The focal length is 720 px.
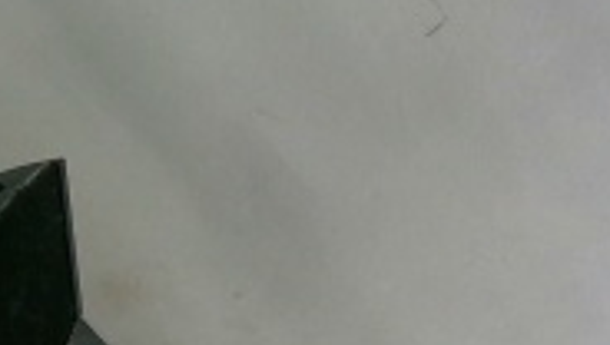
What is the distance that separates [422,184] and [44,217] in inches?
3.41

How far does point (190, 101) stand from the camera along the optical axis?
0.149m

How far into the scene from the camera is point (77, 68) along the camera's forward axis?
0.477ft

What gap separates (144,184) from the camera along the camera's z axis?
153 mm

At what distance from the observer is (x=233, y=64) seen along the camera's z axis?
14.7 centimetres

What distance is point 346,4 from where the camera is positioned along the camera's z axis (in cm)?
14.5

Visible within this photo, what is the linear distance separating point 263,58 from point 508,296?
77 millimetres

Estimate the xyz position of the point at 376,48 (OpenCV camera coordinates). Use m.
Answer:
(0.015, -0.026, 0.148)

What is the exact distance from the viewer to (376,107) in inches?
5.97

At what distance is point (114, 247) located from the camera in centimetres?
15.6

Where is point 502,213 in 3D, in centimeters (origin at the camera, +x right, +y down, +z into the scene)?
(4.3, 0.9, 16.0)

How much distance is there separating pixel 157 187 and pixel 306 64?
0.041 m

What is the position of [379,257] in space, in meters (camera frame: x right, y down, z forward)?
(0.016, 0.019, 0.161)

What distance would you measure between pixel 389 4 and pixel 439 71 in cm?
1.7

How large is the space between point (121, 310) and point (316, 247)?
4.6 cm

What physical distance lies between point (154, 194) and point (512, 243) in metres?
0.080

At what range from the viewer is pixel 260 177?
0.154m

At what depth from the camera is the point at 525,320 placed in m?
0.167
